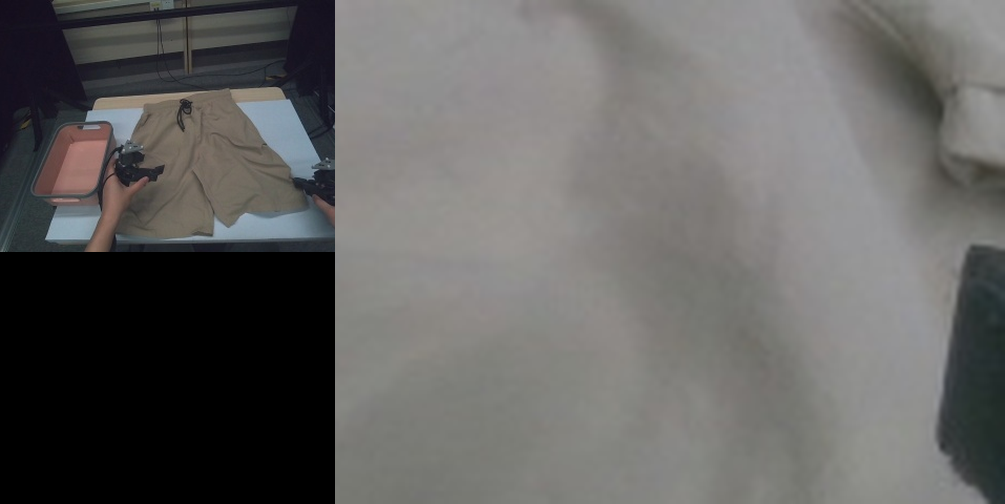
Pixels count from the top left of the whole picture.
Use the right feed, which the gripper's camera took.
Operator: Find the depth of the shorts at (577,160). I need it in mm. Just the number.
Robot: 203
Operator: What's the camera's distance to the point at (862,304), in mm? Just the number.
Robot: 204
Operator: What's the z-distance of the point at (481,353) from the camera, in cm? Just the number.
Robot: 17.3
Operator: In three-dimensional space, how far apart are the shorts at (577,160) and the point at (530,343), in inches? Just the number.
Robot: 1.8
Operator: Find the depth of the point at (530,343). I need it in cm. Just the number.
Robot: 17.7
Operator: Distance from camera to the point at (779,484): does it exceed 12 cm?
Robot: yes
